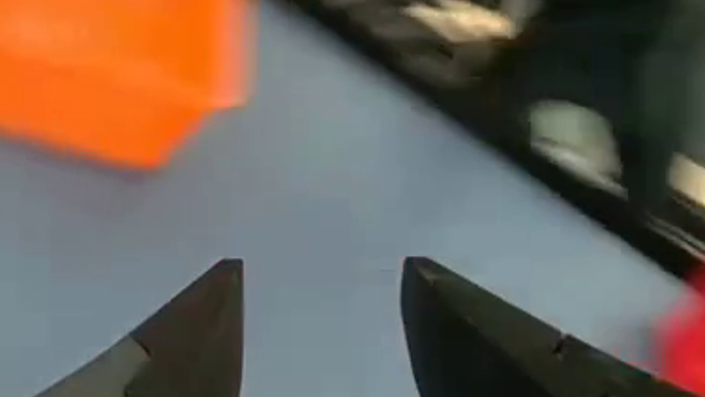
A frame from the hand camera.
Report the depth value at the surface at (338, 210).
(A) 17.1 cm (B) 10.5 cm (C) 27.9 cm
C
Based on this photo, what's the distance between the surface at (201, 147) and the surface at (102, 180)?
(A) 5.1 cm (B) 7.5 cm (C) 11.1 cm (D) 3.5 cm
A
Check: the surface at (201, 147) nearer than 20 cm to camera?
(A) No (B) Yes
A
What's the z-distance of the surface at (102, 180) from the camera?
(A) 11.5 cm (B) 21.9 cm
B
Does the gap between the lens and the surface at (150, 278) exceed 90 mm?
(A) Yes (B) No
A
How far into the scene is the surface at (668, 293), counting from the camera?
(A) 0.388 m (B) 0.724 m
A
